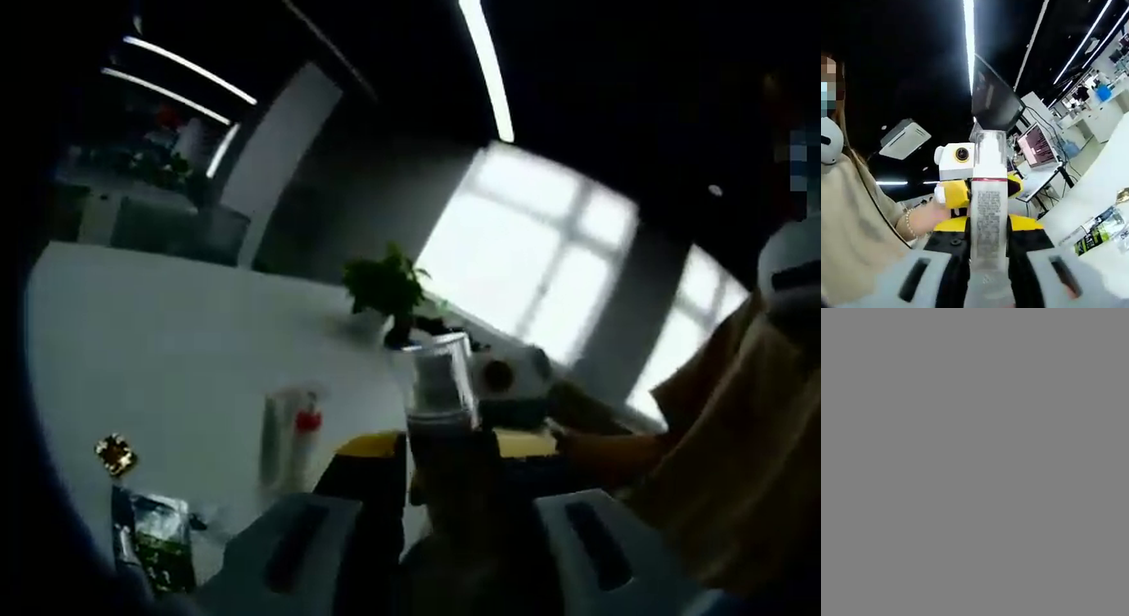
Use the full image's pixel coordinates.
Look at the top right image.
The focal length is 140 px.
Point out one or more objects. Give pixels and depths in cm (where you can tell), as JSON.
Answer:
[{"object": "beige sleeve", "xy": [835, 222]}, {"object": "white pump bottle", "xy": [988, 209], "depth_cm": 10.0}]

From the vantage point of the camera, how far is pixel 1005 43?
209.0cm

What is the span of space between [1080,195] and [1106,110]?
7.776 ft

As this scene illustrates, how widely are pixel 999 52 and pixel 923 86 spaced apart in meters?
1.595

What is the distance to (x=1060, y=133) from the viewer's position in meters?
3.285

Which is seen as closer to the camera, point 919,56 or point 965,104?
point 919,56

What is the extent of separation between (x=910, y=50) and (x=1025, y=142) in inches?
72.03

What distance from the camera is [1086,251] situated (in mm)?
200

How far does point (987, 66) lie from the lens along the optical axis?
529 millimetres

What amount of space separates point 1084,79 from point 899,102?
20.380ft

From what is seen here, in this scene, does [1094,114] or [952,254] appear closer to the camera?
[952,254]

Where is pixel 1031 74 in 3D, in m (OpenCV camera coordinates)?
(1.616, -2.383, 3.553)

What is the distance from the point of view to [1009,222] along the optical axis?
0.315 feet

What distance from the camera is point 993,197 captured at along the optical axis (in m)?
0.102

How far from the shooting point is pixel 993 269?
0.282 ft

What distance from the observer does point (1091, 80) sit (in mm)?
3576

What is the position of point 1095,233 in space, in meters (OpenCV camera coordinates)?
(0.300, 0.206, 0.220)

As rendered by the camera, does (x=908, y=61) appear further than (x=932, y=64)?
No
